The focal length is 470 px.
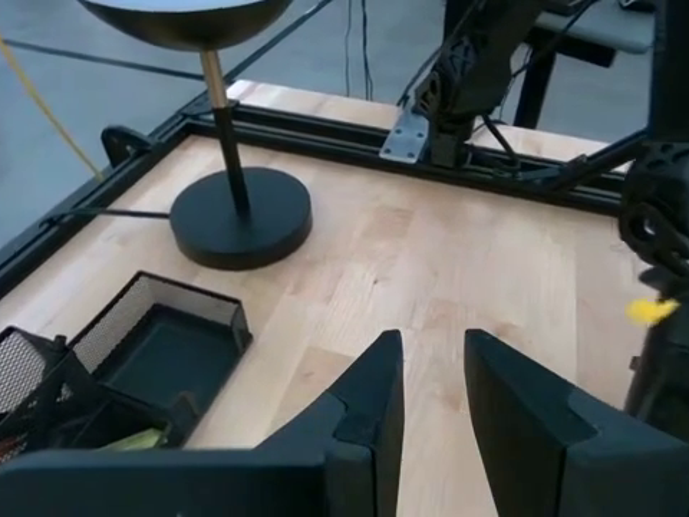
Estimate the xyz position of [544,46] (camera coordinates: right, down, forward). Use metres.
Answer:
(0.384, -0.406, 0.857)

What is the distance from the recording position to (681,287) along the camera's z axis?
0.269 metres

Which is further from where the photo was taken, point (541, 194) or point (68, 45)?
point (68, 45)

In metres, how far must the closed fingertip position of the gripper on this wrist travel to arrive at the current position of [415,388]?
0.296

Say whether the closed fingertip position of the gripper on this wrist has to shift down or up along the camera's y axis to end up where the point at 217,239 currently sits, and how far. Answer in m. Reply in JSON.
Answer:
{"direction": "up", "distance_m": 0.040}

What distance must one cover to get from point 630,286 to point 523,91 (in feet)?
4.052

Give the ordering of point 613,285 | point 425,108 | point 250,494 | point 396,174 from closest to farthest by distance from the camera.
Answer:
point 250,494, point 613,285, point 425,108, point 396,174

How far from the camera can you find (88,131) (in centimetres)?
248.2

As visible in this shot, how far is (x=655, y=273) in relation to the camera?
0.286 meters

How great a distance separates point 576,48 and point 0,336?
96.6 centimetres

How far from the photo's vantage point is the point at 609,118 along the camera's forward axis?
7.688ft

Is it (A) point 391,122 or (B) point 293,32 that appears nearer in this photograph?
(A) point 391,122

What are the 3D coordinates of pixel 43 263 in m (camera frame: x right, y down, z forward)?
(-0.309, 0.005, 0.507)

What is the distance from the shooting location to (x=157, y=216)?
1.777ft

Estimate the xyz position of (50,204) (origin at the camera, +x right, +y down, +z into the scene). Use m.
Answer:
(-1.225, -0.226, 2.058)

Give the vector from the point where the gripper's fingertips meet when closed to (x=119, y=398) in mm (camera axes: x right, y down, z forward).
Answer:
(-179, 80, 235)

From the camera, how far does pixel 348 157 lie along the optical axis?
2.034ft

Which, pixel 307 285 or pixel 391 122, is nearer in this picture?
pixel 307 285

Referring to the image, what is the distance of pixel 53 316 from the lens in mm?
456

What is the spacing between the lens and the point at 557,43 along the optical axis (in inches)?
33.63

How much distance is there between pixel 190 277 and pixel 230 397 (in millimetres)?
150

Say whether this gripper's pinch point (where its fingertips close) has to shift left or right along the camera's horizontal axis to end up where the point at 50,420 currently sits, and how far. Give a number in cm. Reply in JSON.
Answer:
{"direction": "left", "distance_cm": 20.5}

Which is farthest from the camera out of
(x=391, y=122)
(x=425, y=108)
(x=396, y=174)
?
(x=391, y=122)

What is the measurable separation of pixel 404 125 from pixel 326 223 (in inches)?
8.14

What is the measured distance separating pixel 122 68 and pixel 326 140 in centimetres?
289.9

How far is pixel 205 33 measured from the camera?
1.116 feet

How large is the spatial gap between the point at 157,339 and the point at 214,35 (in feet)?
0.850
